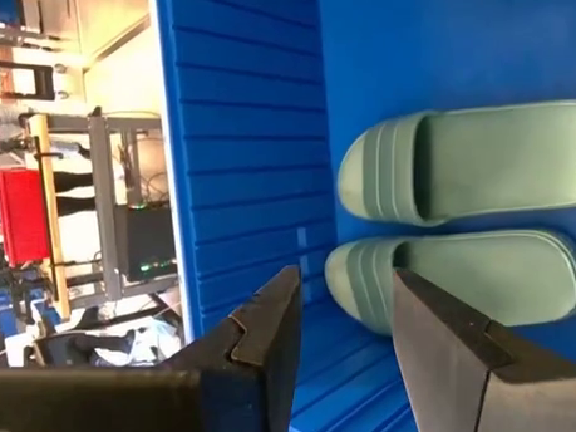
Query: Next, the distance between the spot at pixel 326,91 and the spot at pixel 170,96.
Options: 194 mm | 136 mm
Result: 194 mm
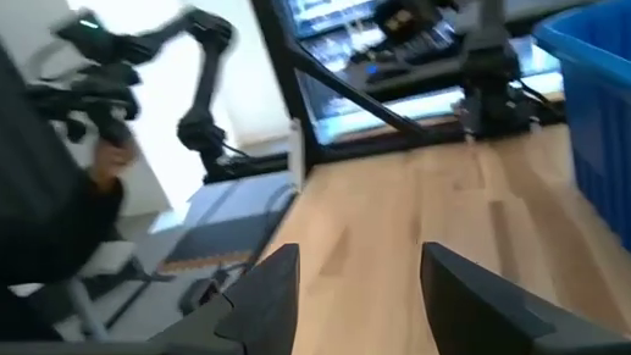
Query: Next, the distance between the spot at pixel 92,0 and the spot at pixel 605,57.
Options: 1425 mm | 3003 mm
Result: 3003 mm
